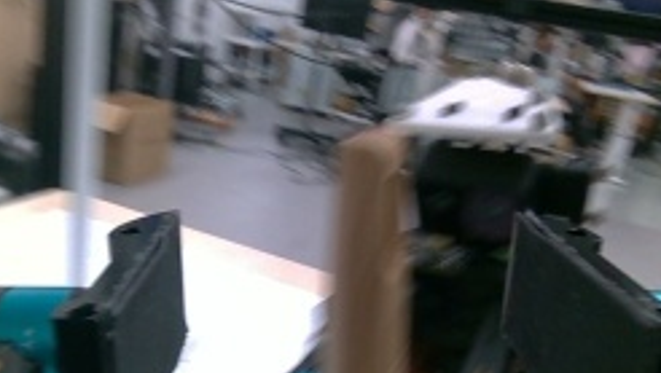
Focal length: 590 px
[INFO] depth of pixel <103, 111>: 8 feet
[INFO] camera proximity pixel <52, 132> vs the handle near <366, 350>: the handle near <366, 350>
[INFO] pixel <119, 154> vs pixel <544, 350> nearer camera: pixel <544, 350>
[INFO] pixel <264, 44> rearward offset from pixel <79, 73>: 15 feet
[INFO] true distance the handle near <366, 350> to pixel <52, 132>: 5 feet
